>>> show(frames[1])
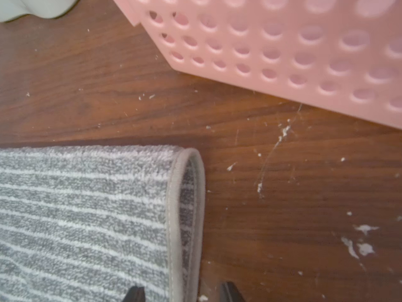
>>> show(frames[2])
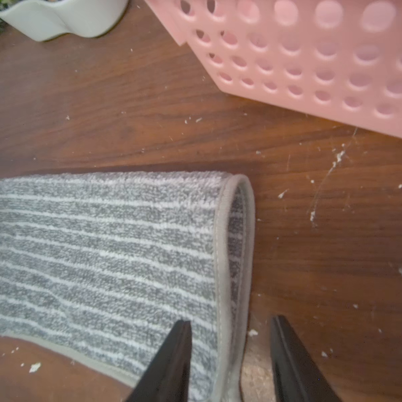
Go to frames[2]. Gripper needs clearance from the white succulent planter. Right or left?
Right.

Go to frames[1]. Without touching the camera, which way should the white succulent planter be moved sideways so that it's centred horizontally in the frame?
Right.

